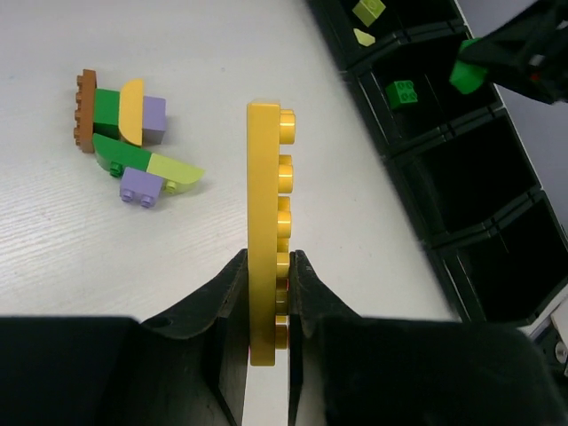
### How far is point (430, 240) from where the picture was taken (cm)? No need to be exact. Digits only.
41

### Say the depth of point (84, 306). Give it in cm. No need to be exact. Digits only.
28

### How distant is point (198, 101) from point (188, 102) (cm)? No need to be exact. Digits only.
1

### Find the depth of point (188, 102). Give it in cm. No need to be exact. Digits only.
35

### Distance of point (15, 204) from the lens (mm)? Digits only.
275

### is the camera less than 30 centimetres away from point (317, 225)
no

